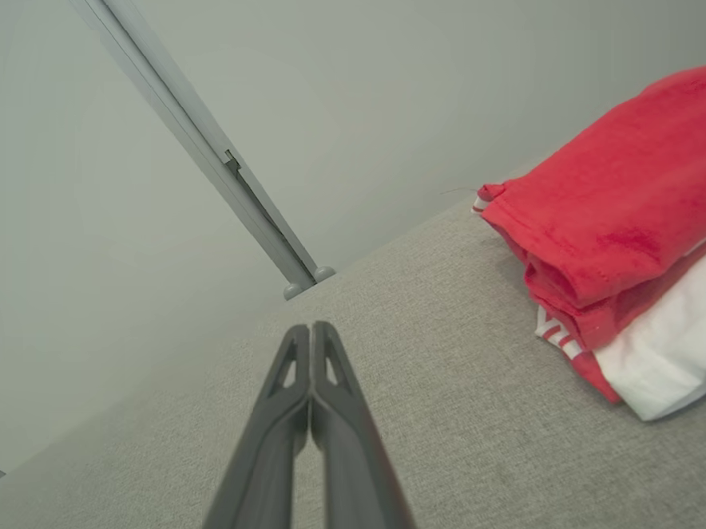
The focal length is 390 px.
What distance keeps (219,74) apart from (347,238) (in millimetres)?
331

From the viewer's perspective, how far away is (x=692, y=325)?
155 millimetres

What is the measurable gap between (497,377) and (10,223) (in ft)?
2.631

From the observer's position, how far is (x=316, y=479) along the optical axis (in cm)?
20.2

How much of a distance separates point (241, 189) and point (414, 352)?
51.9 cm

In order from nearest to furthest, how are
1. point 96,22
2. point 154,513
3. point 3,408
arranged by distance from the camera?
point 154,513, point 96,22, point 3,408

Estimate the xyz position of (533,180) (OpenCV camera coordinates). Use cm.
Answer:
(10.2, -4.7, 24.4)

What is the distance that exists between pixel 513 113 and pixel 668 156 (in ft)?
1.731

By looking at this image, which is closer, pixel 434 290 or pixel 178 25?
pixel 434 290

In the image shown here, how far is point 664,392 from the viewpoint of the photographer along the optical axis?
151mm

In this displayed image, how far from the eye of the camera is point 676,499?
134mm

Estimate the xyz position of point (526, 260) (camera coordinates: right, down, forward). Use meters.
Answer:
(0.097, -0.002, 0.238)

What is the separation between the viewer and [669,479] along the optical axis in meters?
0.140

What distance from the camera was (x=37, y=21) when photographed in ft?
1.722

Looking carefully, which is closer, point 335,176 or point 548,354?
point 548,354

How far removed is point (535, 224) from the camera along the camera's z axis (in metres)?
0.217

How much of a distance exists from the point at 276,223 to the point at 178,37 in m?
0.310

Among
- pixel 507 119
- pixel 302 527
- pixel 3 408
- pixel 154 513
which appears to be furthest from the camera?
pixel 3 408

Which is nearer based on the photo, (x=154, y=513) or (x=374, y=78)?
(x=154, y=513)

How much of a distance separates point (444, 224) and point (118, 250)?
0.585 m

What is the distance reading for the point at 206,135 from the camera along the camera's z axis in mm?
625

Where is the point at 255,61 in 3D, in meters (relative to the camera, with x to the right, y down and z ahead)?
(-0.144, -0.297, 0.591)

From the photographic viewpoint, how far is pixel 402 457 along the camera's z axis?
0.190 metres
